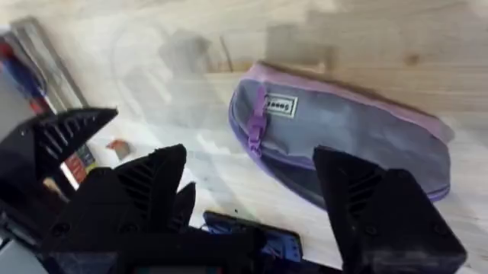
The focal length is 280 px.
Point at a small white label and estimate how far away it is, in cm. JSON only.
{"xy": [280, 103], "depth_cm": 27.9}
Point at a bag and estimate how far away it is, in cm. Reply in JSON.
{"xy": [295, 113], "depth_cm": 27.0}
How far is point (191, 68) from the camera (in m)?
0.378
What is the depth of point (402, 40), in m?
0.250
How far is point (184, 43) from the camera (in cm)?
35.9
